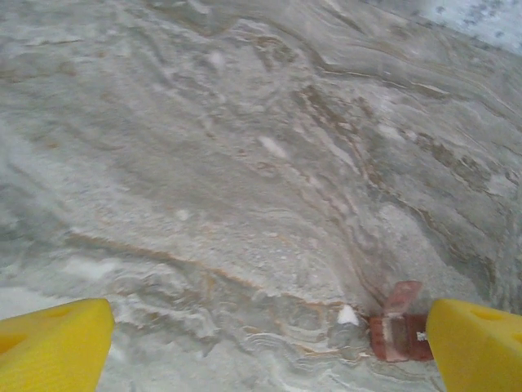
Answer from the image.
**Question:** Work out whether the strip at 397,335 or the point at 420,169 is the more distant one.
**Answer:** That would be the point at 420,169.

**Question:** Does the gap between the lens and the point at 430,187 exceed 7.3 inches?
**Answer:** Yes.

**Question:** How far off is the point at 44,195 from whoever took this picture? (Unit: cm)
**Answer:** 25.1 centimetres, roughly.

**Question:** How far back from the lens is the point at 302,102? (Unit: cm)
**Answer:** 35.7 centimetres or so.

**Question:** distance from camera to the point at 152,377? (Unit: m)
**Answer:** Depth: 0.238 metres.

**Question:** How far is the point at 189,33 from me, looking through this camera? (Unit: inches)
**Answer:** Looks like 13.2 inches.

